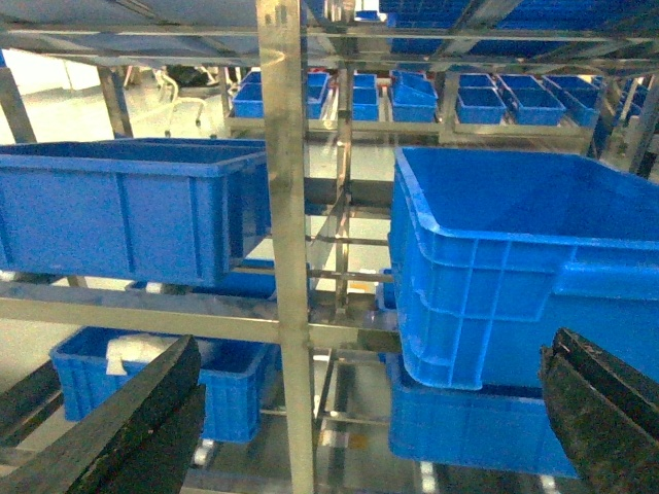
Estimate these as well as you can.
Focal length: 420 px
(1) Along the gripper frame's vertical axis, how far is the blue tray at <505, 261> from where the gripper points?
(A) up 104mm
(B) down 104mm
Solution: B
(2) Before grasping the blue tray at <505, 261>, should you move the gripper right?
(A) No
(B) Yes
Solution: B
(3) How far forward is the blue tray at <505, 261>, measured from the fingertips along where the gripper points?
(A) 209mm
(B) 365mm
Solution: A
